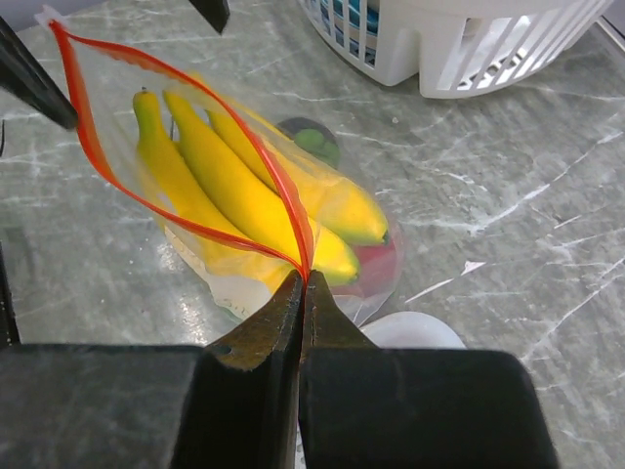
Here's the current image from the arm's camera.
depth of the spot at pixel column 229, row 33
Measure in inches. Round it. It's roughly 18 in from the lens.
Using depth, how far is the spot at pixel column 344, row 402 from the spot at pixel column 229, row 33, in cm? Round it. Roughly 52 cm.
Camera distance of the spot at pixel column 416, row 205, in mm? Roughly 390 mm from the viewpoint.
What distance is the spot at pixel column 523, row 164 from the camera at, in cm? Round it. Roughly 40 cm.
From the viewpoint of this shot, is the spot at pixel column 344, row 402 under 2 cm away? No
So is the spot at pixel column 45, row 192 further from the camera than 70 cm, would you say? No
